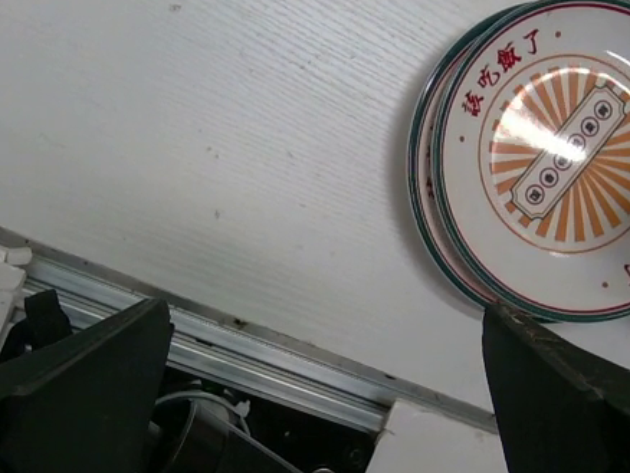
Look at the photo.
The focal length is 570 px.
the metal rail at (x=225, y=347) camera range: 12.0 in
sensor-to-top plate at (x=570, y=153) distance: 12.9 in
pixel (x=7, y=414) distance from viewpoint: 3.2 in
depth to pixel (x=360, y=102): 12.0 in
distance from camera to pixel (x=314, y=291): 12.2 in
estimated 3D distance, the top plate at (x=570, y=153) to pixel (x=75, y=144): 10.7 in
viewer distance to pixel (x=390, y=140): 12.2 in
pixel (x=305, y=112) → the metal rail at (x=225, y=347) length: 5.2 in
